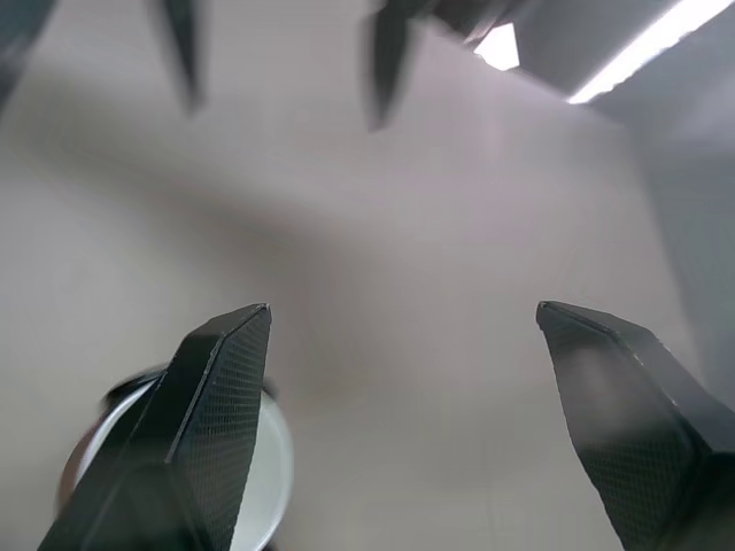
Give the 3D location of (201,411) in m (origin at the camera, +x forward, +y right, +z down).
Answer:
(0.063, -0.022, 0.019)

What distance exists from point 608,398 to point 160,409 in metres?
0.069

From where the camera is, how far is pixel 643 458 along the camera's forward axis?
0.215ft

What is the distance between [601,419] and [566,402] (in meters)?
0.012

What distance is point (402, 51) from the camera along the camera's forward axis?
177 mm

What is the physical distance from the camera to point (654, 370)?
0.219 feet

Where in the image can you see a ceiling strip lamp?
(655, 47)

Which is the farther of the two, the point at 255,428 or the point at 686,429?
the point at 255,428

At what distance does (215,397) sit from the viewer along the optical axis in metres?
0.068

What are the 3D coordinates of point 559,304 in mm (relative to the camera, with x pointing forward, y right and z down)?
(97, 43, 6)

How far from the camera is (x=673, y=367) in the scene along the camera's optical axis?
67 millimetres

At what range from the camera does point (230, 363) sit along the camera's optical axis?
0.075m

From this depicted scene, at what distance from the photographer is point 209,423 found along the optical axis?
0.066 m

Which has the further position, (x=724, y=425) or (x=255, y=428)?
(x=255, y=428)

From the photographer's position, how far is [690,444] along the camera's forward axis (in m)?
0.058

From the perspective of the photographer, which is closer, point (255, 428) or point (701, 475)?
point (701, 475)
